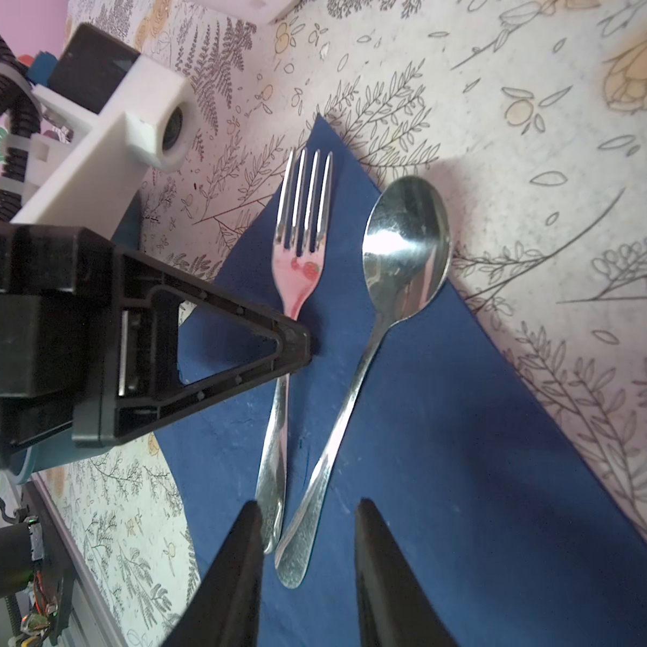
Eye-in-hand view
From the camera's spot, on which side of the spoon at column 404, row 252 should I tell someone to look for the fork at column 303, row 263, left or right?
left

Which side of the fork at column 303, row 263, left or right from the camera's view, is nearer to the spoon at column 404, row 252 for a hand to reach in?
right

